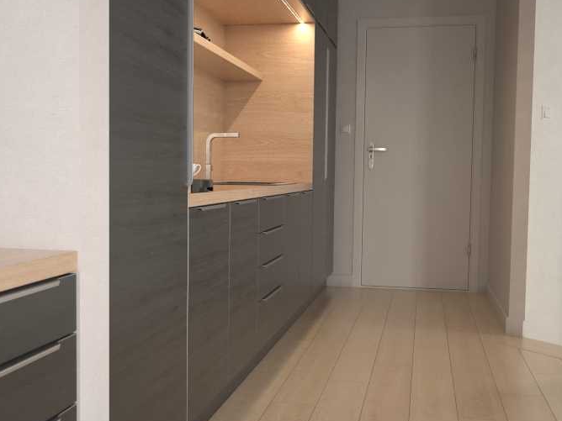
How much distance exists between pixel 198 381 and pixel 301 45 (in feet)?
9.52

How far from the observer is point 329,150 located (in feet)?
18.5

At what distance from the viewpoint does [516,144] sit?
4.30 meters

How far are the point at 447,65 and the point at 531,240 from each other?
203cm

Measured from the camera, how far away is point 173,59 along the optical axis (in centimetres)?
212

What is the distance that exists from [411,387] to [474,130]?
10.1ft

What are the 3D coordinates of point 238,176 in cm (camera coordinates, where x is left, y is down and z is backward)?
(28, -23, -493)

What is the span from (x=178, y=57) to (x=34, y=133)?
0.71 metres

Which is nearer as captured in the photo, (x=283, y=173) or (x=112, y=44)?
(x=112, y=44)

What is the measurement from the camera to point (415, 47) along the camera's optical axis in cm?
587

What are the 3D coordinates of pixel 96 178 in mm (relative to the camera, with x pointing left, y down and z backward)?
(406, -70, -1625)

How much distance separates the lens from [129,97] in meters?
1.81

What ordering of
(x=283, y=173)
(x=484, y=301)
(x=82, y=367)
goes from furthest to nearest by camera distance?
(x=484, y=301)
(x=283, y=173)
(x=82, y=367)

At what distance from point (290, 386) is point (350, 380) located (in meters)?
0.29

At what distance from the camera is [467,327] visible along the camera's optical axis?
178 inches

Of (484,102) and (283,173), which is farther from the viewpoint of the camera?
(484,102)

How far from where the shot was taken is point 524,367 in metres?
3.61

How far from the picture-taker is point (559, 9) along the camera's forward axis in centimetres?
431

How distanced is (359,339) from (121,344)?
253 centimetres

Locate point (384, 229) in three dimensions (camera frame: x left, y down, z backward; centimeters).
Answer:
(-83, 15, -598)

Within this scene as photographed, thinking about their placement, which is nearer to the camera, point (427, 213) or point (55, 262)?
point (55, 262)

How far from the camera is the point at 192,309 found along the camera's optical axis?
7.70 ft

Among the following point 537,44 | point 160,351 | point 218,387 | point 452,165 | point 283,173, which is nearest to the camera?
point 160,351
